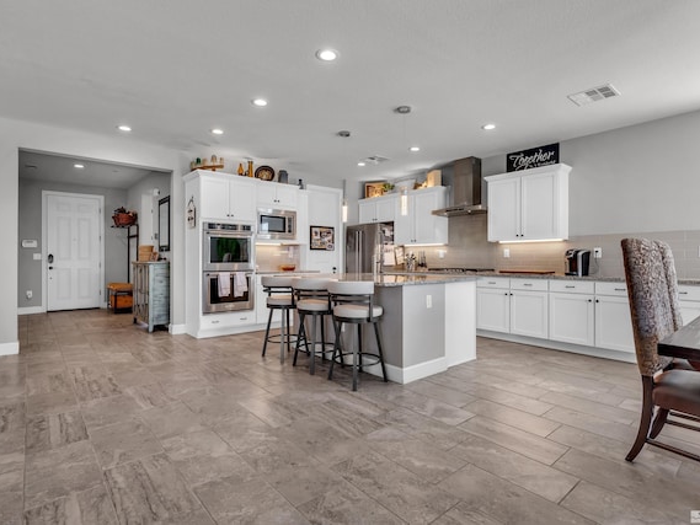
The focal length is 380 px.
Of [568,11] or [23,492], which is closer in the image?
[23,492]

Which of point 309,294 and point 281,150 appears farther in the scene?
point 281,150

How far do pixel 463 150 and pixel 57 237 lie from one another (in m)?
7.87

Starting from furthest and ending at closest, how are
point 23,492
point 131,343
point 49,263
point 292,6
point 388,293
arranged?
point 49,263 > point 131,343 > point 388,293 > point 292,6 > point 23,492

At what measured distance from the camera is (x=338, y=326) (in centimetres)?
334

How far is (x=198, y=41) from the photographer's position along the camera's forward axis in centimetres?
271

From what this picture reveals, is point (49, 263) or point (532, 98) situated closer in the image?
point (532, 98)

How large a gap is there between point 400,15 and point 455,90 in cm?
125

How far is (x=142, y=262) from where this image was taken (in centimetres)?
590

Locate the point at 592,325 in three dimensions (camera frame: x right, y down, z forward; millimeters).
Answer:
(2665, 690, 4240)

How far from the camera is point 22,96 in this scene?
11.7ft

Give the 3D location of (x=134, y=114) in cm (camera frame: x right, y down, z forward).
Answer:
(-228, -156, 406)

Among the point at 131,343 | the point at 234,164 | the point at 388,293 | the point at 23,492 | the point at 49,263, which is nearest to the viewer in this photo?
the point at 23,492

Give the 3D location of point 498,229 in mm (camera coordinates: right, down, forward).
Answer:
(2075, -463, 5370)

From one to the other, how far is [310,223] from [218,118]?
8.92 ft

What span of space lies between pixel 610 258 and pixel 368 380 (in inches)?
132

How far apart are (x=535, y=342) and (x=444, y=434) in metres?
3.06

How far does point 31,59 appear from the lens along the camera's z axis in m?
2.92

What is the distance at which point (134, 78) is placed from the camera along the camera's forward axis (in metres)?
3.24

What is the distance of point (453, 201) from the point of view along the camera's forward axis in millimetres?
6063

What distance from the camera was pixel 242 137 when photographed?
4.84 meters

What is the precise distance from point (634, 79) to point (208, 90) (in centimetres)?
370

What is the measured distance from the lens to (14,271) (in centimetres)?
431
